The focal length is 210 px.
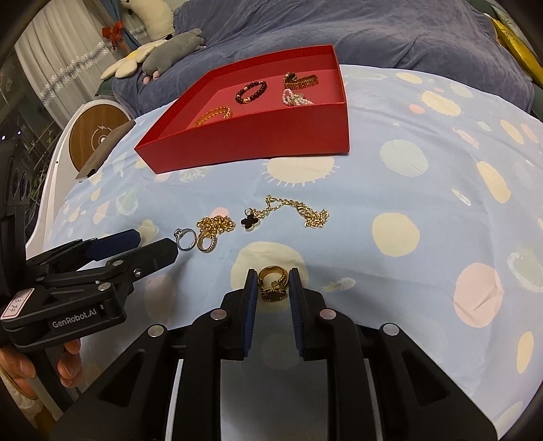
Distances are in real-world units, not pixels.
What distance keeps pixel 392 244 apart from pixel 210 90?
0.40 m

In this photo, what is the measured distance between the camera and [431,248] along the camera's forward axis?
0.354 feet

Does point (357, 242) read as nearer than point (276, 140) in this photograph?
Yes

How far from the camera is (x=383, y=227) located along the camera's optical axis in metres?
0.13

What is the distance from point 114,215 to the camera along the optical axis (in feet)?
0.76

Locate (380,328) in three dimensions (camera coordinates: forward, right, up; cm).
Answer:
(6.6, 4.3, -4.3)

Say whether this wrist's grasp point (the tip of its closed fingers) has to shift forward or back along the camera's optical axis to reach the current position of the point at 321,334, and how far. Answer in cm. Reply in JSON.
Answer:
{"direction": "back", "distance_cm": 5.9}

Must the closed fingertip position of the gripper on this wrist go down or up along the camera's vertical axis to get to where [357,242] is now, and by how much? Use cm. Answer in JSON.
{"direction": "up", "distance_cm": 2.2}

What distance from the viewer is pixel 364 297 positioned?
10.8 cm

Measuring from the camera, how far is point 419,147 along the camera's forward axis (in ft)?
0.50

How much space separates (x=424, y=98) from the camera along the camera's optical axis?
0.19 m

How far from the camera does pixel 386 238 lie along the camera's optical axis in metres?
0.12

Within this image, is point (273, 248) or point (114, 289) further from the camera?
point (273, 248)

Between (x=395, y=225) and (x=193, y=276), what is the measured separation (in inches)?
5.95

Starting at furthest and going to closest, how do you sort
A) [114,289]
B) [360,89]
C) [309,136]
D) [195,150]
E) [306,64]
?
[306,64], [360,89], [195,150], [309,136], [114,289]

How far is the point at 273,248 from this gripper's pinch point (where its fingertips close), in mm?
21

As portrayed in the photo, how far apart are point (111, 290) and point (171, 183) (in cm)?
17.8

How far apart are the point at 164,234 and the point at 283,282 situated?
0.12 meters

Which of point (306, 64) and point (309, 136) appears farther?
point (306, 64)

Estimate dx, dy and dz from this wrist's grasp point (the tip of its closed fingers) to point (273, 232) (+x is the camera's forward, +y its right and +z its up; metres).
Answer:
(0.020, 0.000, 0.028)

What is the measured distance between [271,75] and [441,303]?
0.40 metres

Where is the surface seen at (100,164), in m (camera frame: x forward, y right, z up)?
(0.381, -0.430, 0.141)

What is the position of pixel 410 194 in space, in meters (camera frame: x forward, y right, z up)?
(0.133, 0.106, 0.020)

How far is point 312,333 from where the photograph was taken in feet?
0.23

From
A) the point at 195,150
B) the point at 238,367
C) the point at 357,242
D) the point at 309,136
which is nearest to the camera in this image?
the point at 238,367

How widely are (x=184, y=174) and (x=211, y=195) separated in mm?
63

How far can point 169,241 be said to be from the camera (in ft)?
0.43
